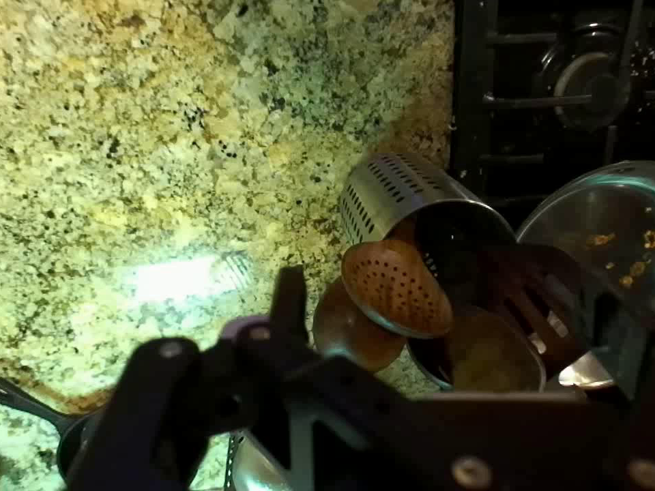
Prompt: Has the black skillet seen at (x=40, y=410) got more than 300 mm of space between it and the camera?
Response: Yes.

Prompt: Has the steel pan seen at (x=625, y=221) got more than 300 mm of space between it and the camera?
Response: Yes.

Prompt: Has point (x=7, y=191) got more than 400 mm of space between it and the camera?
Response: Yes.

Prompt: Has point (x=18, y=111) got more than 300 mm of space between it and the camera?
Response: Yes.

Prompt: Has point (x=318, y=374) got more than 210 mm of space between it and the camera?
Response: No.

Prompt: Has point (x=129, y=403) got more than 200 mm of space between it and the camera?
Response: No.

